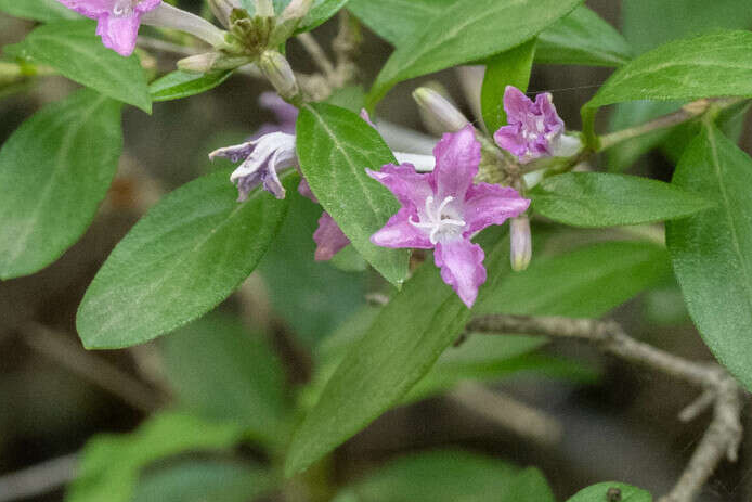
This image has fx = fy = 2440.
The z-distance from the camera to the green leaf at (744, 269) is 19.9 cm.
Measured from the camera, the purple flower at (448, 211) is 19.3 cm away.
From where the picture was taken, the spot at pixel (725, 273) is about 19.9 cm away.
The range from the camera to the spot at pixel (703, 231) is 20.2 cm.
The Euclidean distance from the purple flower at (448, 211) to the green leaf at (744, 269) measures 2.6 cm.
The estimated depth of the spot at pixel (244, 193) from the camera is 20.7 cm.
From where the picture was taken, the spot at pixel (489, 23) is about 20.3 cm away.
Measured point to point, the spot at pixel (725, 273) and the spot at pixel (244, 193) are 4.0 cm apart.
